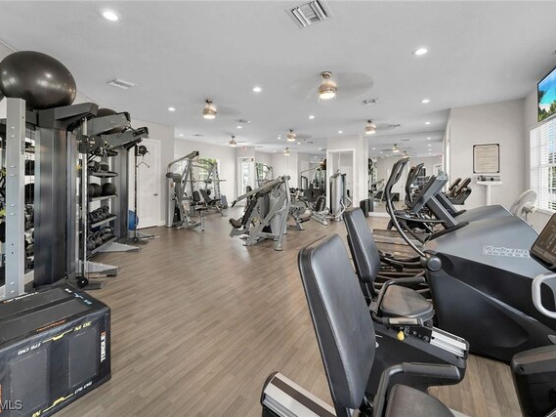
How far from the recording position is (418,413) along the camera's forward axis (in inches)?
30.5

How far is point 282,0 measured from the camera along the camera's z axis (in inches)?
96.9

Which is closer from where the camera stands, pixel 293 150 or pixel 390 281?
pixel 390 281

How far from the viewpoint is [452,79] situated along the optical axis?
4425mm

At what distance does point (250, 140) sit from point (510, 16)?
27.2ft

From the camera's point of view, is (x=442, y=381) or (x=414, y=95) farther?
(x=414, y=95)

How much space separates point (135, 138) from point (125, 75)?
0.92 metres

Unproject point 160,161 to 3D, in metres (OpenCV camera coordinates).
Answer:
(-3.28, -1.31, 7.49)

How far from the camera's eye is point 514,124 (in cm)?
566

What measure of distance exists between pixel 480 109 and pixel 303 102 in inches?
148

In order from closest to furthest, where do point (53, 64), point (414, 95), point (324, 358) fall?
point (324, 358), point (53, 64), point (414, 95)

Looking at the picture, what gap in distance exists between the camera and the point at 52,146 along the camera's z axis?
2687 mm

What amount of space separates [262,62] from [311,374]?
3642 mm

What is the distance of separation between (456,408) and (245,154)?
1229 centimetres

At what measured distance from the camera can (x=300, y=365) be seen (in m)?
1.80

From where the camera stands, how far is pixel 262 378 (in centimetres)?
167

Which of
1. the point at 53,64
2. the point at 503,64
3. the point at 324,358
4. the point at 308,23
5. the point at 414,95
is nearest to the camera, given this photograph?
the point at 324,358

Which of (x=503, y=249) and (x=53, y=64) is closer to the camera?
(x=503, y=249)

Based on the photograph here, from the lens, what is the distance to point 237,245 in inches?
211

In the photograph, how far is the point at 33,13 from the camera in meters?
2.55

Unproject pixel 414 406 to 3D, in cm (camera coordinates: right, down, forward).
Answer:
(39, 56, 79)

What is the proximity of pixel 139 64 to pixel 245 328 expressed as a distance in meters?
3.69

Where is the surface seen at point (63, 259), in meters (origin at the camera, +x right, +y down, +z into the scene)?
(-2.31, 0.55, 2.85)
